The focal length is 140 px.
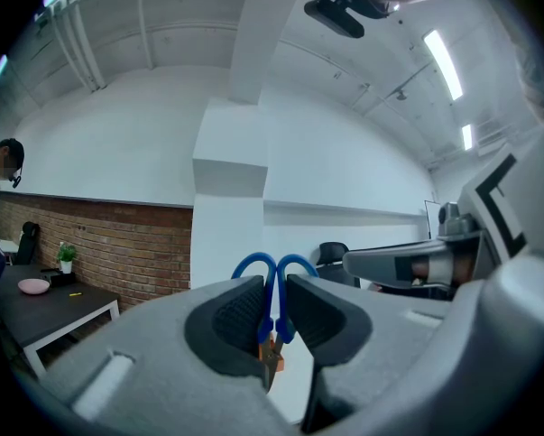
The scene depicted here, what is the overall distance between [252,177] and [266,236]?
1.517 ft

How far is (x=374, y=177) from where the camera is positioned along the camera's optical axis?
53.15 inches

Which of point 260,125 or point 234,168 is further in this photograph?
point 260,125

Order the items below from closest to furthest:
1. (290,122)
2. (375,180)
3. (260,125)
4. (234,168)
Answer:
(234,168) < (260,125) < (290,122) < (375,180)

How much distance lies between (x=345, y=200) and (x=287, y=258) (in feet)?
3.910

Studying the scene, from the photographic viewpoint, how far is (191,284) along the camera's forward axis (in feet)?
2.174

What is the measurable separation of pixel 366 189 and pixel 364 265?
150.7 centimetres

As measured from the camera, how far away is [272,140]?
0.983 m

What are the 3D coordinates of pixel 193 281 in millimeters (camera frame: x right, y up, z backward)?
(-436, -355, -669)

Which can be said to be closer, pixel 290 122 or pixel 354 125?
pixel 290 122

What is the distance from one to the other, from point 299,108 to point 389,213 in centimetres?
168.2

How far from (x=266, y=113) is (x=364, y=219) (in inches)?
59.02

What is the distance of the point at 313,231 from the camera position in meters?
1.139

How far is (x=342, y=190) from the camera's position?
1.117 meters

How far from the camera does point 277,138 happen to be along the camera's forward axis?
100.0 centimetres

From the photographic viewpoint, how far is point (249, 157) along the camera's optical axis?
70.1 centimetres

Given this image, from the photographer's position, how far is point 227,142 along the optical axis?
0.675 metres

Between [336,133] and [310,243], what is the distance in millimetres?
1242

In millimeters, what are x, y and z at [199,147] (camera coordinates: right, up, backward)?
(-385, 369, -622)

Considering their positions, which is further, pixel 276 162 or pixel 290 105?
pixel 290 105

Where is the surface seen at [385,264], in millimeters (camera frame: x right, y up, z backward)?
(90, -38, -87)

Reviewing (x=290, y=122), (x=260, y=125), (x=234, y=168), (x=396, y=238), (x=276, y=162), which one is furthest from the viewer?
(x=396, y=238)

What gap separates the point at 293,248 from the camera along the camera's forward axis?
3.485ft
